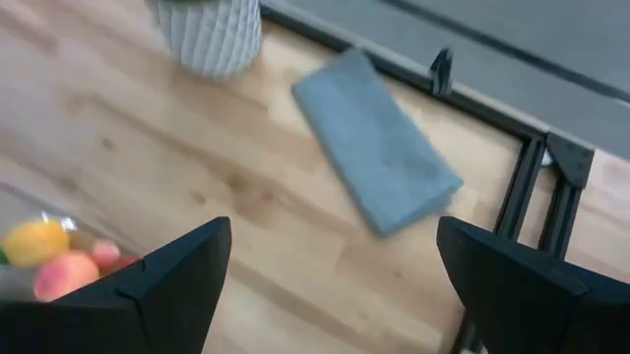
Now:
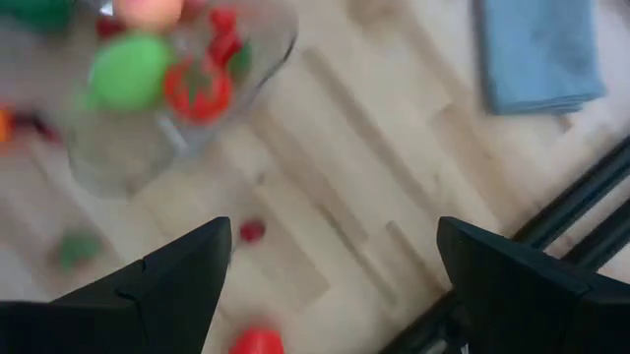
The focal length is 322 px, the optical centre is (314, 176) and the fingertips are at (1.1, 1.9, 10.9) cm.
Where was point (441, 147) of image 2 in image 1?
[354, 284]
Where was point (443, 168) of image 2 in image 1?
[364, 302]
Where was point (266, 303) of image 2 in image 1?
out of view
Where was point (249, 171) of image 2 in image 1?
out of view
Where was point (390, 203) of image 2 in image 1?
out of view
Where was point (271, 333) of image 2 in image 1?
out of view
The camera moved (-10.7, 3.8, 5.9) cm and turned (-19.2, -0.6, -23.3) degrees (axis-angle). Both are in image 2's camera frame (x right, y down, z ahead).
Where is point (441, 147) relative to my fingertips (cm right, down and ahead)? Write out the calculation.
Match in image 1: (354, 284)
Lens distortion: small
Without the rotation = (354, 284) rotated by (19.2, 0.6, 23.3) degrees = (333, 182)
Shift in x = 333 - 441 = -108 px
Pixels from centre = 333 - 314 = 19 px
Depth = (focal length * move right - pixels from centre * move ahead) / shift = (322 * (-10.7) - 19 * 5.9) / (-108) = (-3445.4 - 112.1) / (-108) = -3557.5 / (-108) = 32.9 cm
Right of the camera = (x - centre x) * depth / focal length = (441 - 314) * 32.9 / 322 = 13.0 cm
Down from the camera = (y - centre y) * depth / focal length = (147 - 176) * 32.9 / 322 = -3.0 cm
Offset = (right, down, depth) - fingertips = (13.0, -3.0, 32.9) - (1.1, 1.9, 10.9) = (11.9, -4.9, 22.0) cm
Between the fingers? no
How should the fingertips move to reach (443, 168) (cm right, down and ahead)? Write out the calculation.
Match in image 1: (364, 302)
Lens distortion: small
Without the rotation = (364, 302) rotated by (19.2, 0.6, 23.3) degrees = (334, 200)
Shift in x = 334 - 443 = -109 px
Pixels from centre = 334 - 314 = 20 px
Depth = (focal length * move right - pixels from centre * move ahead) / shift = (322 * (-10.7) - 20 * 5.9) / (-109) = (-3445.4 - 118) / (-109) = -3563.4 / (-109) = 32.7 cm
Right of the camera = (x - centre x) * depth / focal length = (443 - 314) * 32.7 / 322 = 13.1 cm
Down from the camera = (y - centre y) * depth / focal length = (168 - 176) * 32.7 / 322 = -0.8 cm
Offset = (right, down, depth) - fingertips = (13.1, -0.8, 32.7) - (1.1, 1.9, 10.9) = (12.0, -2.7, 21.8) cm
Between the fingers? no
